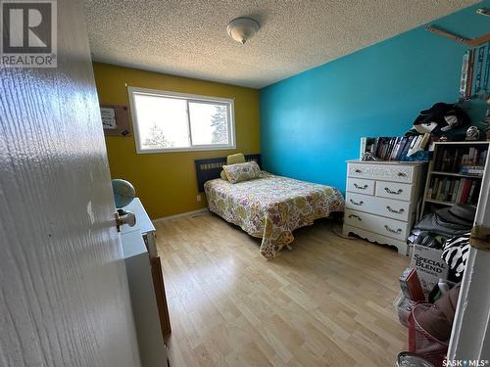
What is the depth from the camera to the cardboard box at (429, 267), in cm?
142.3
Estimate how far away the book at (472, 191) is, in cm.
175.1
